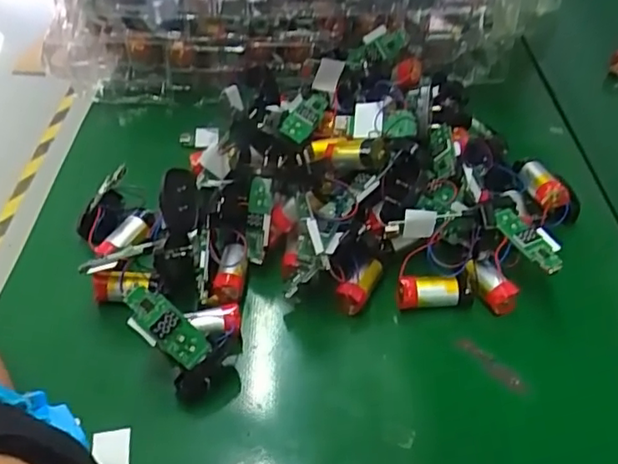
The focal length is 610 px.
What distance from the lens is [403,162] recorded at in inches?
12.26

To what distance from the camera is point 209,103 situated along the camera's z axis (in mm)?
450

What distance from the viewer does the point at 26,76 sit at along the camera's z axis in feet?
6.682

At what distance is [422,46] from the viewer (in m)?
0.416

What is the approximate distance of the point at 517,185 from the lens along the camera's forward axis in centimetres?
35.4

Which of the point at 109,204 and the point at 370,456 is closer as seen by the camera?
the point at 370,456

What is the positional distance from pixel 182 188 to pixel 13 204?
1.336 meters

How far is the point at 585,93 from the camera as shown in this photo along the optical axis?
516mm

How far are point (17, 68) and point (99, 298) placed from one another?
2.012 meters

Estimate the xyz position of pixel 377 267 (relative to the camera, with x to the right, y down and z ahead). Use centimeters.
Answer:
(3.5, 1.8, 31.3)

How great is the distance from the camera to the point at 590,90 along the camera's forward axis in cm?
51.6

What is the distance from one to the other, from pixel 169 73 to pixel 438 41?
7.49 inches

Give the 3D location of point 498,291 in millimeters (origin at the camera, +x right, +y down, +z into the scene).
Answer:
(93, 29, 301)

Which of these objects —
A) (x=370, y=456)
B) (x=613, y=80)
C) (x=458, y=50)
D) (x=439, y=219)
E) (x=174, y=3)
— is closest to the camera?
(x=370, y=456)

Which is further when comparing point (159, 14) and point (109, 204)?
point (159, 14)

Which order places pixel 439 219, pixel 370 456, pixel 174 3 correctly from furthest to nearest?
pixel 174 3, pixel 439 219, pixel 370 456

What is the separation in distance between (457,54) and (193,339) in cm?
28.9

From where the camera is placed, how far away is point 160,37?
1.323ft

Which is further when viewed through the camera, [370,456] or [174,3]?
[174,3]

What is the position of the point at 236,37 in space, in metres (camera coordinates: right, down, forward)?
(-0.048, -0.128, 0.405)

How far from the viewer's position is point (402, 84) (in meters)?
0.394

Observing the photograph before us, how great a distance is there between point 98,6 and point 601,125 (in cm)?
39.4

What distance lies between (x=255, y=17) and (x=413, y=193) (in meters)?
0.182
